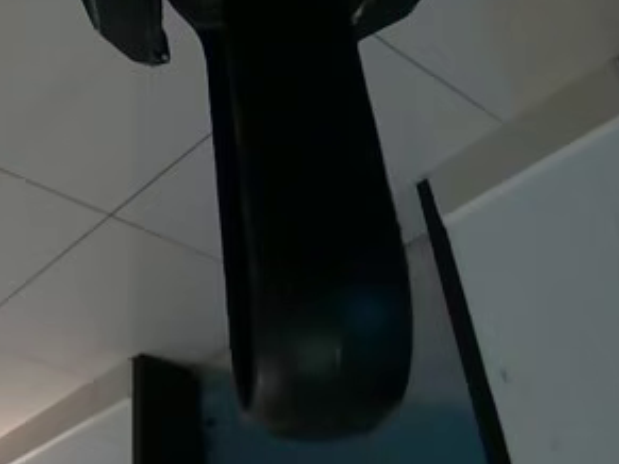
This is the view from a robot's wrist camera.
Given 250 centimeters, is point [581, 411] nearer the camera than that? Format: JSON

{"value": true}

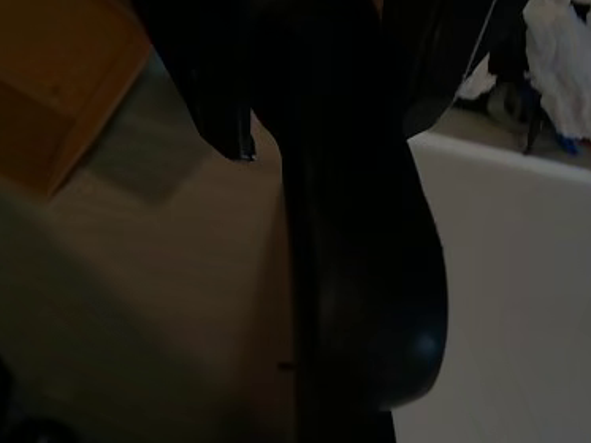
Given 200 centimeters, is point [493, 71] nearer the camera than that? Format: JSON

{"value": true}

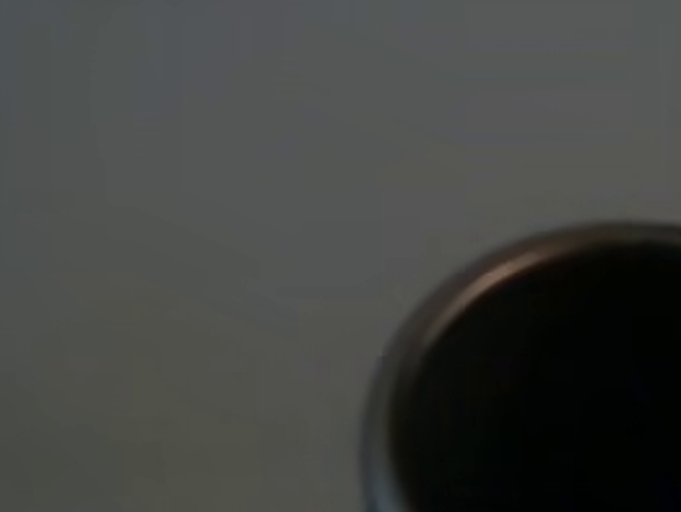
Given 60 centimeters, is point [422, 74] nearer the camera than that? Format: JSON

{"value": true}

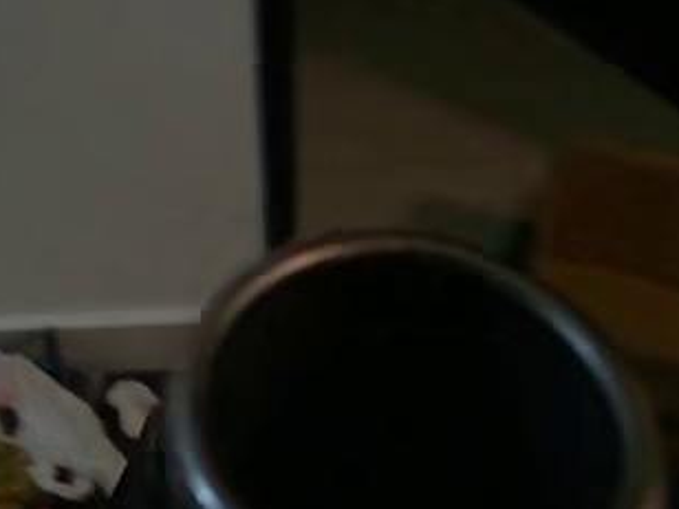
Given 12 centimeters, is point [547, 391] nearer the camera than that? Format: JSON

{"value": true}

